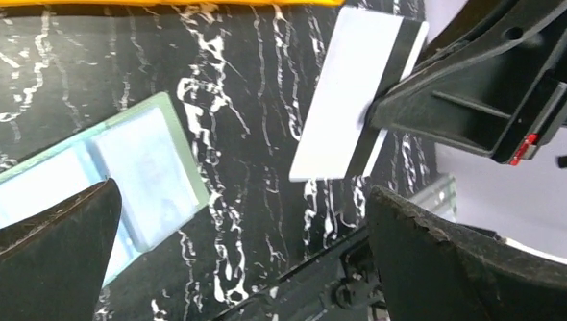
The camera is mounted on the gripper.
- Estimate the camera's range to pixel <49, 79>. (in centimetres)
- Around 25.7 cm.
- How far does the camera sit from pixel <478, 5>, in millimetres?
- Around 226 mm.
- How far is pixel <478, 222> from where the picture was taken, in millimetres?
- Around 810 mm.
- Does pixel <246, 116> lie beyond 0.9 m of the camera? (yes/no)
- No.
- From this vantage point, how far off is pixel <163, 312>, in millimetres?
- Around 334 mm.
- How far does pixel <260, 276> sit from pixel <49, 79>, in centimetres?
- Around 26.9 cm.
